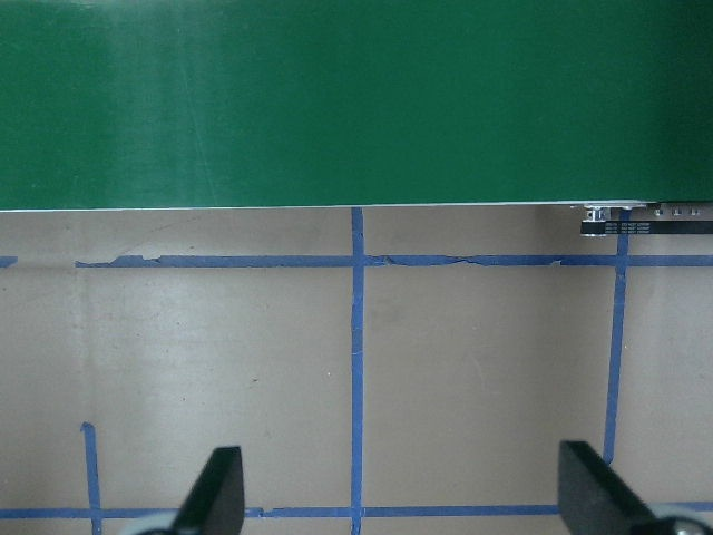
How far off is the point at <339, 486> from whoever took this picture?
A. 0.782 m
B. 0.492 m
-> B
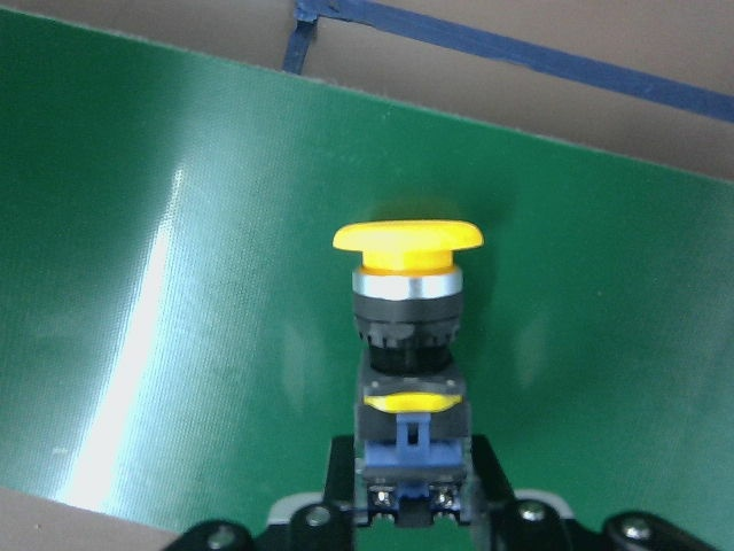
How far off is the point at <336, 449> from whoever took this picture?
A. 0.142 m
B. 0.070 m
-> A
